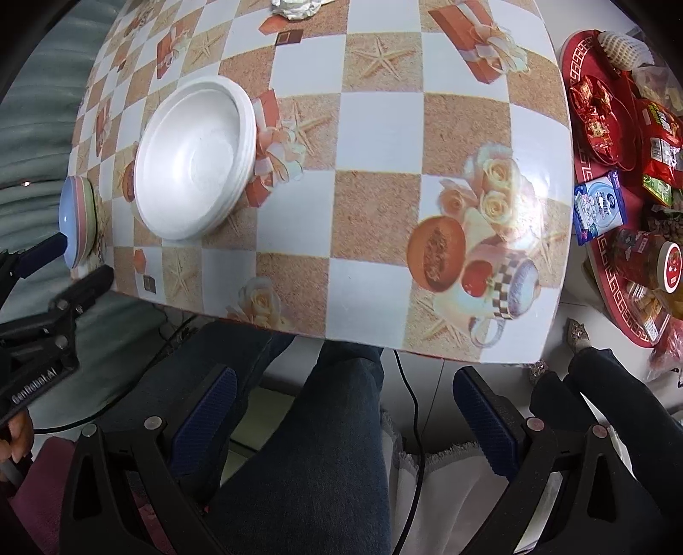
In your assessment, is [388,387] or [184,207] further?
[388,387]

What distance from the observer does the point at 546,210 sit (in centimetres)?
14.9

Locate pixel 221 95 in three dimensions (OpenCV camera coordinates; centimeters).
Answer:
(-10.7, -16.4, 16.5)

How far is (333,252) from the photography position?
0.196 metres

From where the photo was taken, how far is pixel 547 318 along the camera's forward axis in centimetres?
16.5

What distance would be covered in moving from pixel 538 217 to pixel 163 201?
32.5cm

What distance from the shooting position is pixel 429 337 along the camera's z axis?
19.1cm

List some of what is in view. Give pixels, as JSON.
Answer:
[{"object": "black cable", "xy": [416, 413]}, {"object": "plates", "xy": [70, 217]}]

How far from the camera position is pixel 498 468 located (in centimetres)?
6.1

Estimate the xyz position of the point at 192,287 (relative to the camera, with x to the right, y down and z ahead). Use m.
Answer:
(-0.152, 0.001, 0.233)

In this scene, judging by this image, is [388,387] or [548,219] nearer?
[548,219]

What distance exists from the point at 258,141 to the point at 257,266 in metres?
0.108

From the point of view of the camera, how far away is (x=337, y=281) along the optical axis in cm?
20.0

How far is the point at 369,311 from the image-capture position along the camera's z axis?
19.9 centimetres

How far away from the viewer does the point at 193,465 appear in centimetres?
6.1

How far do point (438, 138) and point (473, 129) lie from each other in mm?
29

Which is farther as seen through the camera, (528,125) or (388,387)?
(388,387)

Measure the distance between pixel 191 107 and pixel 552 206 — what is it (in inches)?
12.61
